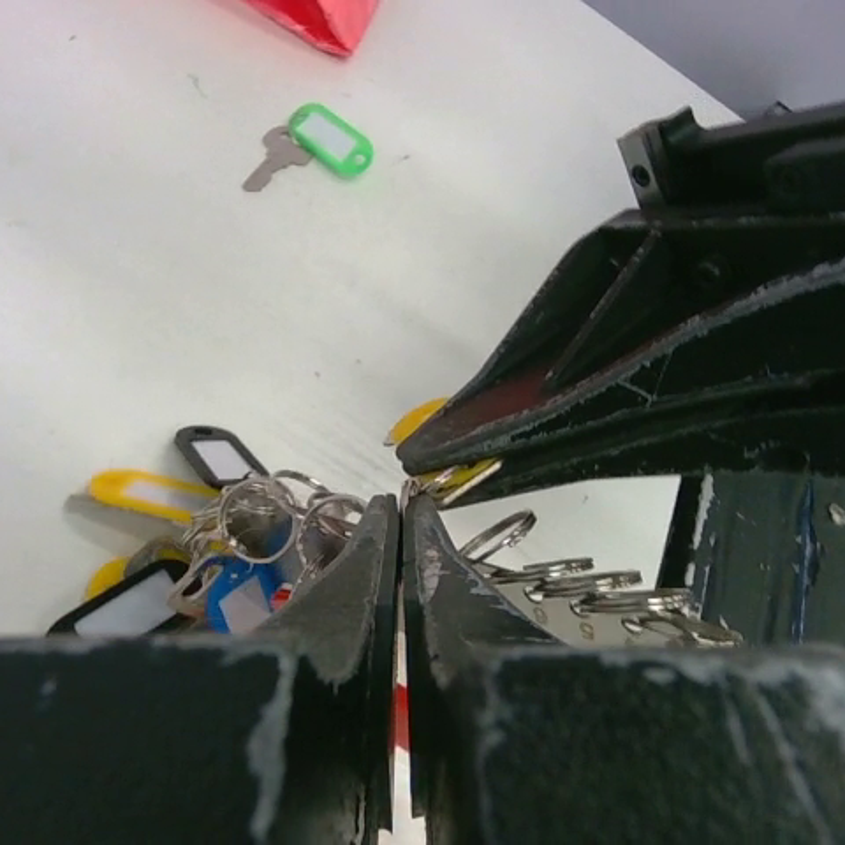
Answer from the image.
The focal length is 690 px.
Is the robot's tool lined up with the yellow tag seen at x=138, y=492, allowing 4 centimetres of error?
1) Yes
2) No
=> 2
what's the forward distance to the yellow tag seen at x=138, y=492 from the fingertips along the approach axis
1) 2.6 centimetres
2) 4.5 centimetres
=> 2
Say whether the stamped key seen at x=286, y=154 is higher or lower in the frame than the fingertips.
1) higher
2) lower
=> 1
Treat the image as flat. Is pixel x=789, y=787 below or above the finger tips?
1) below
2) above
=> 1
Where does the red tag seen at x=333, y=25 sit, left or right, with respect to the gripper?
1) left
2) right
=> 1
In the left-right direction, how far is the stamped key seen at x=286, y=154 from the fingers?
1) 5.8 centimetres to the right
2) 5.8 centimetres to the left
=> 2
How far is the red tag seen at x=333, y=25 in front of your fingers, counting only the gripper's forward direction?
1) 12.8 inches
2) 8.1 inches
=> 1
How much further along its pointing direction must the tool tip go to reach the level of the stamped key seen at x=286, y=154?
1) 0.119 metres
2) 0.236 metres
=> 2
